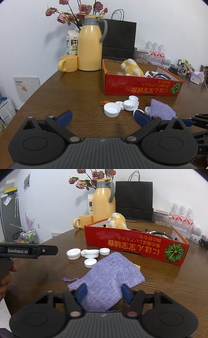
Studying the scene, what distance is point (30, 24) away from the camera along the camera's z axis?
559 mm

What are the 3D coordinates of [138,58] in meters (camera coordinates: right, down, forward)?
(0.247, -0.202, 0.627)

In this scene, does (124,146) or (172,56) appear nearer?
(124,146)

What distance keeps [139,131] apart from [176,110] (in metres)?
0.282

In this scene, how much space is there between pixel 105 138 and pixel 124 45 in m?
0.640

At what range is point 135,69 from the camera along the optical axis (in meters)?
0.288

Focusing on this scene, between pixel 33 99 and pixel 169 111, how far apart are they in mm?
407

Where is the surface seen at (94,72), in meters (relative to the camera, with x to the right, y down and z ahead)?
(-0.046, -0.072, 0.497)

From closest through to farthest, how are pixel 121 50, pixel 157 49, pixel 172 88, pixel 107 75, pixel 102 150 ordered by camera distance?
pixel 102 150
pixel 107 75
pixel 172 88
pixel 121 50
pixel 157 49

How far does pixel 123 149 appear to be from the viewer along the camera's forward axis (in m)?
0.049

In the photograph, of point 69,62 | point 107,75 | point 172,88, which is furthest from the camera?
point 69,62

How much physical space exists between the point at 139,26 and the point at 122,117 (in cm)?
73.0

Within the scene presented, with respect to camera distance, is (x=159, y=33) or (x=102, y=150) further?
(x=159, y=33)

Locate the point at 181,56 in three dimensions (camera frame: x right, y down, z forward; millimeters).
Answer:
(802, -315, 724)

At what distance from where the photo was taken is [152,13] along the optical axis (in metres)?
0.563

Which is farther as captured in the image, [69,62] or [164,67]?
[164,67]

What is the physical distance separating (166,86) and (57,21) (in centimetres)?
85.5

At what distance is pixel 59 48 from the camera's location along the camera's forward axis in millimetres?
696

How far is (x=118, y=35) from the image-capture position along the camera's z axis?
0.574m

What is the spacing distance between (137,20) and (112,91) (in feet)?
2.189

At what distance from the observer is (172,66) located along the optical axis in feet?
2.347

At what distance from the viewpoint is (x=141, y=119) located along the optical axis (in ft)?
0.367

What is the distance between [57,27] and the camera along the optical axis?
614 mm
